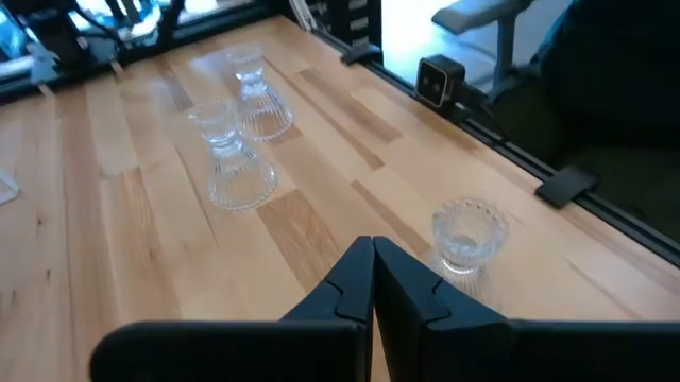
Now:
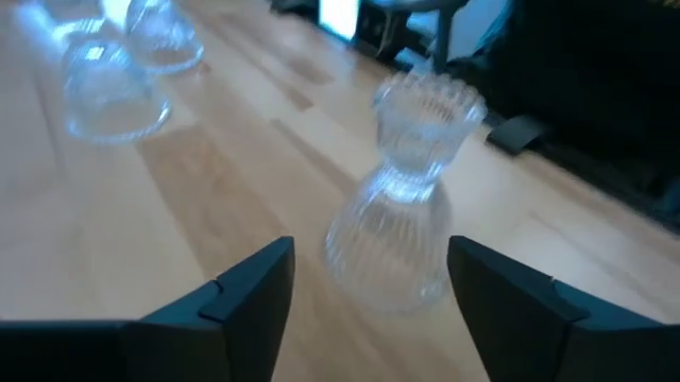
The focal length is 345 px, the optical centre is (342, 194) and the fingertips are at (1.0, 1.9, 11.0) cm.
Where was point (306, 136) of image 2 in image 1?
[380, 195]
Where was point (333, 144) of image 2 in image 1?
[403, 203]
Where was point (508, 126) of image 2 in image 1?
[555, 180]
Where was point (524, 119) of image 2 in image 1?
[571, 171]
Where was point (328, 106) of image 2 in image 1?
[397, 164]
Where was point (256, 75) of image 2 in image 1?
[336, 136]
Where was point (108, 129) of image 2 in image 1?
[238, 201]
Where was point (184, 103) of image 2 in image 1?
[285, 170]
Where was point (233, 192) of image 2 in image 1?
[330, 250]
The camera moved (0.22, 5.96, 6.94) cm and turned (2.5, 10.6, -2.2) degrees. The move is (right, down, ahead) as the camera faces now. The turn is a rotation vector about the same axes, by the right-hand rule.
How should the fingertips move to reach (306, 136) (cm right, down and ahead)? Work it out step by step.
In image 1: (380, 195)
Lens distortion: small
Corrected for the turn = (380, 195) rotated by (-2.5, -10.6, 2.2) degrees = (316, 210)
Disparity in y = 210 − 136 = 74 px
Pixels from centre = 210 − 194 = 16 px
Depth = (focal length × move down − pixels from centre × move ahead) / disparity = (345 × 5.96 − 16 × 6.94) / 74 = (2056.2 − 111.04) / 74 = 1945.16 / 74 = 26.3 cm
Right of the camera = (x − centre x) × depth / focal length = (306 − 342) × 26.3 / 345 = -2.7 cm
Down from the camera = (y − centre y) × depth / focal length = (136 − 194) × 26.3 / 345 = -4.4 cm
From the fingertips = (right, down, depth) − fingertips = (-2.7, -4.4, 26.3) − (1.0, 1.9, 11.0) = (-3.7, -6.3, 15.3) cm
Between the fingers? no
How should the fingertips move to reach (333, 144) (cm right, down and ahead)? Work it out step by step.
In image 1: (403, 203)
Lens distortion: small
Corrected for the turn = (403, 203) rotated by (-2.5, -10.6, 2.2) degrees = (338, 219)
Disparity in y = 219 − 144 = 75 px
Pixels from centre = 219 − 194 = 25 px
Depth = (focal length × move down − pixels from centre × move ahead) / disparity = (345 × 5.96 − 25 × 6.94) / 75 = (2056.2 − 173.5) / 75 = 1882.7 / 75 = 25.1 cm
Right of the camera = (x − centre x) × depth / focal length = (333 − 342) × 25.1 / 345 = -0.7 cm
Down from the camera = (y − centre y) × depth / focal length = (144 − 194) × 25.1 / 345 = -3.6 cm
From the fingertips = (right, down, depth) − fingertips = (-0.7, -3.6, 25.1) − (1.0, 1.9, 11.0) = (-1.7, -5.5, 14.1) cm
Between the fingers? no
